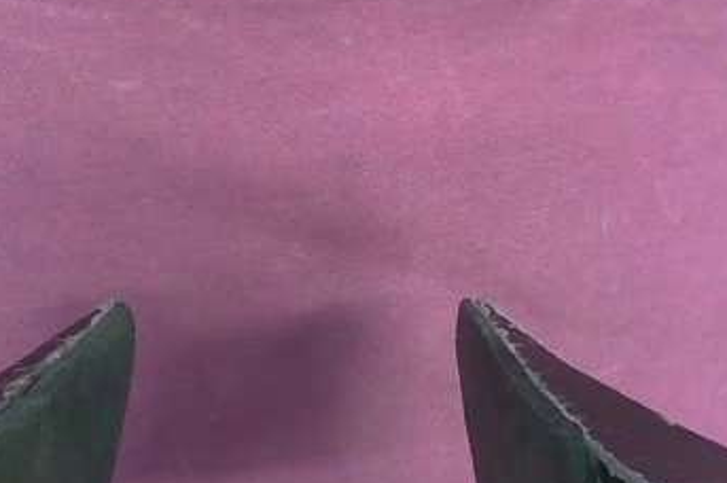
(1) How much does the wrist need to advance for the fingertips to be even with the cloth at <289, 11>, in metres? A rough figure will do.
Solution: 0.06 metres
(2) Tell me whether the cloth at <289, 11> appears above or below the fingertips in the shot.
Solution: above
